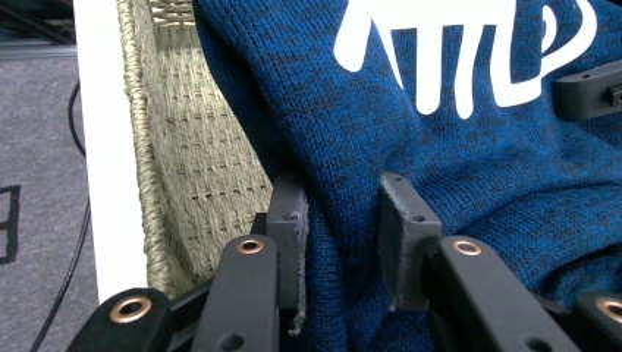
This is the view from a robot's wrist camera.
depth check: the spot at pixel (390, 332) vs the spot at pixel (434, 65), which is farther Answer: The spot at pixel (434, 65) is the farther one.
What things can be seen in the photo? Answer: Gripper, fabric, woven basket, black cable, grey floor
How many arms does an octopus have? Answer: An octopus has eight arms.
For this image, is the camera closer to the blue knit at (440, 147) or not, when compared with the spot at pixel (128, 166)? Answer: yes
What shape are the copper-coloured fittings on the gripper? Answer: Round, like rings
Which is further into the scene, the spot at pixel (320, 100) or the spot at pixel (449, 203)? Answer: It would be the spot at pixel (449, 203).
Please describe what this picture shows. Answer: A black robotic gripper is closed around a fold of dark blue knitted fabric with a white print, next to a woven basket.
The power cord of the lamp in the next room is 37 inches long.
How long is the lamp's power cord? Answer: 37 inches
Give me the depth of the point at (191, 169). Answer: Close to 25.6 cm.
